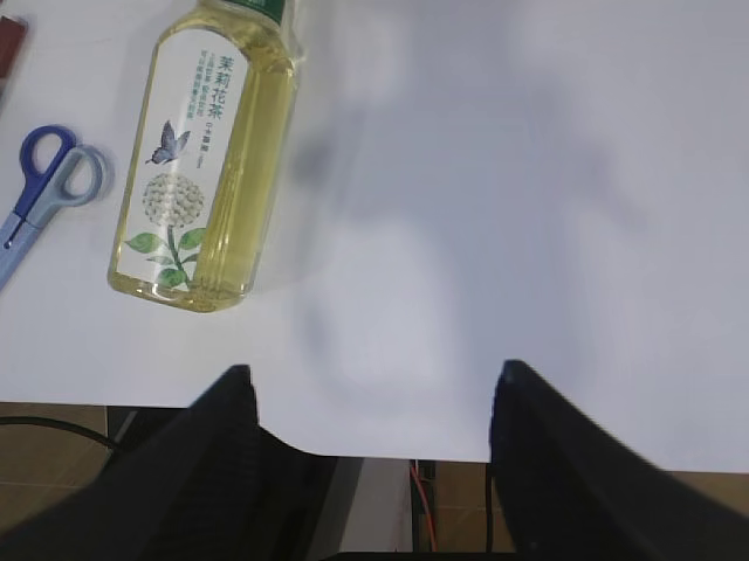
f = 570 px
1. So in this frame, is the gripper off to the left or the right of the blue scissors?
Right
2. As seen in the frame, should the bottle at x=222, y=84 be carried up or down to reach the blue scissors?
Down
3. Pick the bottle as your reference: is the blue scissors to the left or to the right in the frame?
Left
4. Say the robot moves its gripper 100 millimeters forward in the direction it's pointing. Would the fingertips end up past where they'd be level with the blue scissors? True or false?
False
